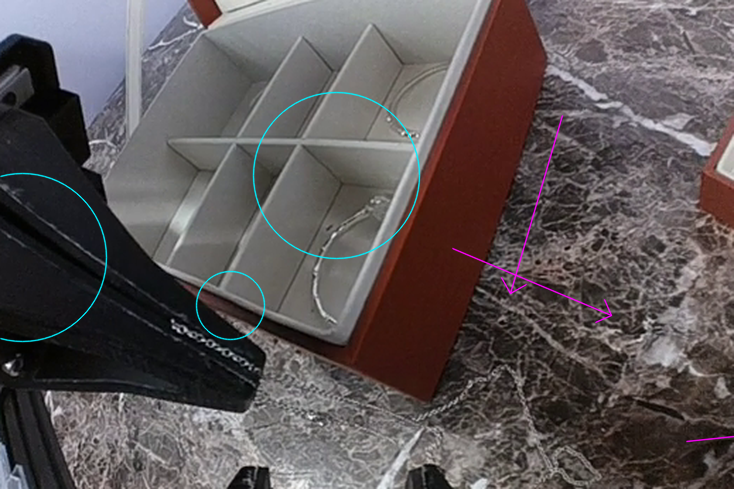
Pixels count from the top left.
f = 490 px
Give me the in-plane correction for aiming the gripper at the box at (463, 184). Right: 0.043 m, up: 0.035 m
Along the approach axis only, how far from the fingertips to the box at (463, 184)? 0.093 m
